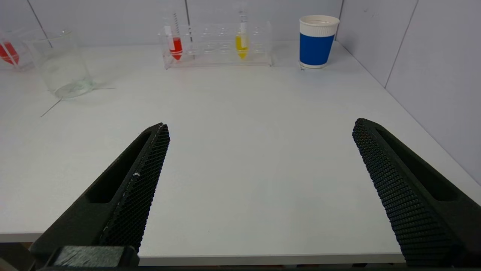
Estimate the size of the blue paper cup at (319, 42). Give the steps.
Real size ≈ 10.9 cm
Opposite edges: (319, 15), (319, 67)
Size in pixels = 67 − 15 = 52 px
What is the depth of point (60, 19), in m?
0.639
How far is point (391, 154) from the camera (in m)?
0.093
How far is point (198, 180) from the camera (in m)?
0.281
